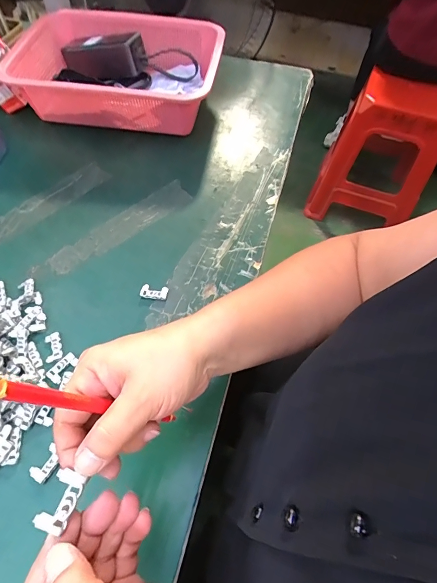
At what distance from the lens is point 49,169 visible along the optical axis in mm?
497

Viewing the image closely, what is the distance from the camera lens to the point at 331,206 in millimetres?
1377

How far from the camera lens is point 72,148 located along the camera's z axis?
515 millimetres

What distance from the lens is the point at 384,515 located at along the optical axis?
157mm

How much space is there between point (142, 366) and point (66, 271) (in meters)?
0.246

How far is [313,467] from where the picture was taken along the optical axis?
19.6cm

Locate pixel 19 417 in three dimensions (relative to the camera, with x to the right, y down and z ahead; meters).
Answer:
(-0.181, 0.114, 0.316)

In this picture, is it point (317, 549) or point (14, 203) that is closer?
point (317, 549)

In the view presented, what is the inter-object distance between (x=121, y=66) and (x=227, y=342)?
20.51 inches

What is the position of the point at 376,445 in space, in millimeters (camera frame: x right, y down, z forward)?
(79, 77, 177)

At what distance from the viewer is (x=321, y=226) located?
1.423 meters

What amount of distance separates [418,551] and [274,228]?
1.345 meters

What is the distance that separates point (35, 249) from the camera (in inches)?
16.81

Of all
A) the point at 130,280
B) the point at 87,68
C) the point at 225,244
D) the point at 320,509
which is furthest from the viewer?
the point at 87,68

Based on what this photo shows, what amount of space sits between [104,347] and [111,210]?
28.5 cm

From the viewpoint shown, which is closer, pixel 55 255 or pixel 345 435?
pixel 345 435

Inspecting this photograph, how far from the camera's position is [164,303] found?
1.281 feet

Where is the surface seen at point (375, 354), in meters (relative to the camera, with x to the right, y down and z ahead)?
(0.092, 0.037, 0.208)

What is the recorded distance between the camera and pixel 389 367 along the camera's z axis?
0.643 feet

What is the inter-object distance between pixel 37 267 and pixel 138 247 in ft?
0.391

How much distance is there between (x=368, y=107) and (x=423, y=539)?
4.190 feet

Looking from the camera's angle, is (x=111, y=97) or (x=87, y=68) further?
(x=87, y=68)

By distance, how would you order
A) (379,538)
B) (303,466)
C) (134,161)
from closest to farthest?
(379,538) < (303,466) < (134,161)
